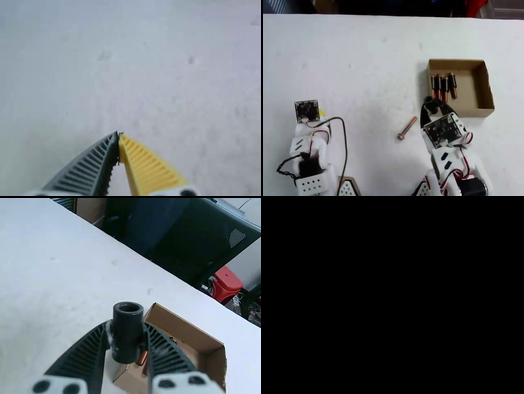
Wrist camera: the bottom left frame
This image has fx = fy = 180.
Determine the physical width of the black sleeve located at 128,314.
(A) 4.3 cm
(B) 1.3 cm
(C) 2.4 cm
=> C
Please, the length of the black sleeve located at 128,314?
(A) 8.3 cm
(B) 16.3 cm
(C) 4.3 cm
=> C
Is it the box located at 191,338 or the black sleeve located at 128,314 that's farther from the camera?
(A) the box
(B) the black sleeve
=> A
